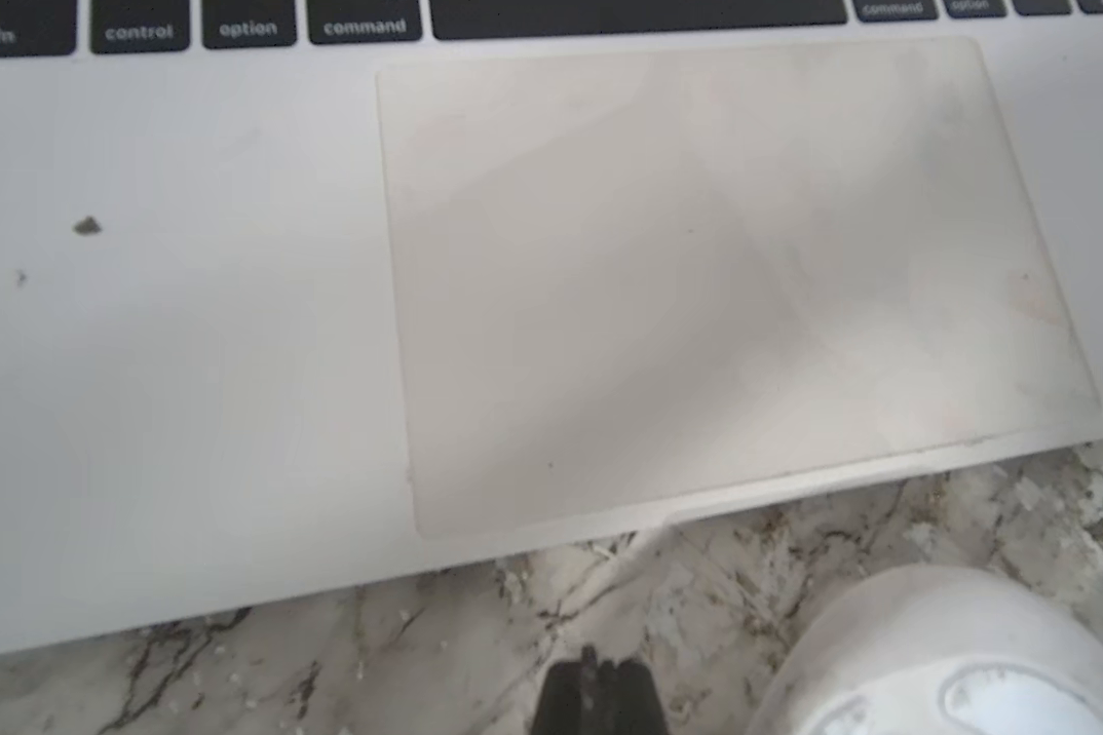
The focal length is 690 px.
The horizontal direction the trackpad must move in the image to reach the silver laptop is left.
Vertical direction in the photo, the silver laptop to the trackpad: down.
